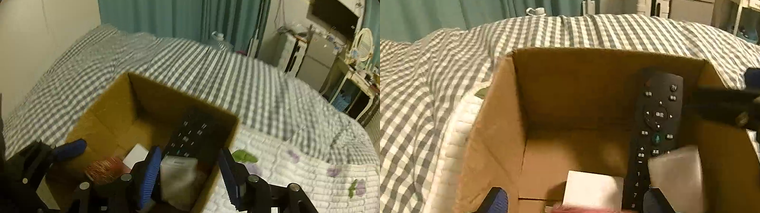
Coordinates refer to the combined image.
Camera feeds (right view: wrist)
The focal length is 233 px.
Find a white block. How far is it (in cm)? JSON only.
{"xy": [593, 189], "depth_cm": 19.5}
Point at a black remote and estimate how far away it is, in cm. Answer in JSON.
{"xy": [653, 129], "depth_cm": 18.6}
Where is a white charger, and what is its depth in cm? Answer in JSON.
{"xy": [675, 178], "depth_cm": 16.7}
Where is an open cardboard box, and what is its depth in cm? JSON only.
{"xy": [493, 137], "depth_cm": 16.4}
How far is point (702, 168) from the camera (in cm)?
18.5
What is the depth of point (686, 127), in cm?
21.3
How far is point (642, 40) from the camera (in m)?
0.380
